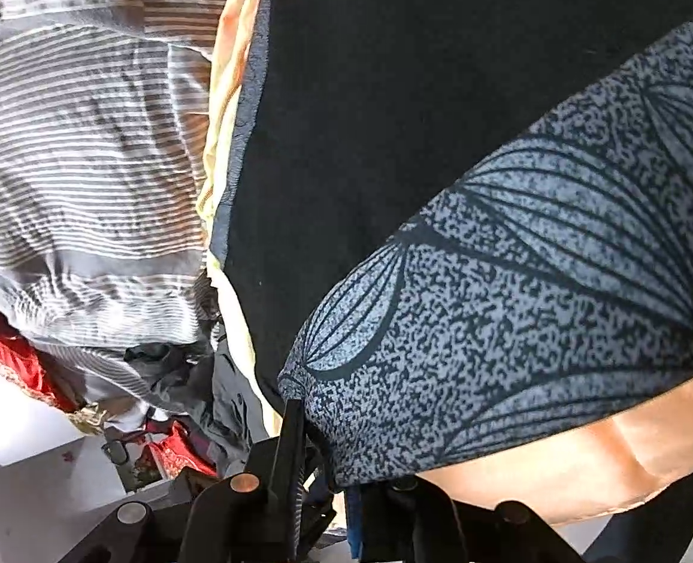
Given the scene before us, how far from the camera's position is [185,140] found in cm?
38.2

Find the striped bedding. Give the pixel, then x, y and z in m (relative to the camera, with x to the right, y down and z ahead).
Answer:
(59, 179), at (-0.390, -0.152, 0.383)

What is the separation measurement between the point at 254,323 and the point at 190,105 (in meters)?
0.252

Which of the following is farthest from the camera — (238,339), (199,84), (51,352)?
(51,352)

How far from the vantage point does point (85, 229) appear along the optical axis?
1.510 feet

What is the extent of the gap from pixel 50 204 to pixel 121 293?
0.217 m

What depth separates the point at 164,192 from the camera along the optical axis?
1.414 ft

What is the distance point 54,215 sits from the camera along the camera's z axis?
428 mm

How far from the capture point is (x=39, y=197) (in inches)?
15.51

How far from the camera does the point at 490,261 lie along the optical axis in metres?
0.066

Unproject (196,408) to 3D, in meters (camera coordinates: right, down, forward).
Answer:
(-0.344, 0.288, 0.761)

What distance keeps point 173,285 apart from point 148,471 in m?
2.549

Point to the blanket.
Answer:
[688, 431]

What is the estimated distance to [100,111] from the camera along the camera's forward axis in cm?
32.4

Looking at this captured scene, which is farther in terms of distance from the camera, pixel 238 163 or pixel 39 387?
pixel 39 387

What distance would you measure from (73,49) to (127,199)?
0.715 feet

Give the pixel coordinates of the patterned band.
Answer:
(568, 299)

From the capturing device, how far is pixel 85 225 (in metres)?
0.454

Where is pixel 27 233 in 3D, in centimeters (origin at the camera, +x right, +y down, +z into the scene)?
(-50.2, -9.1, 42.2)
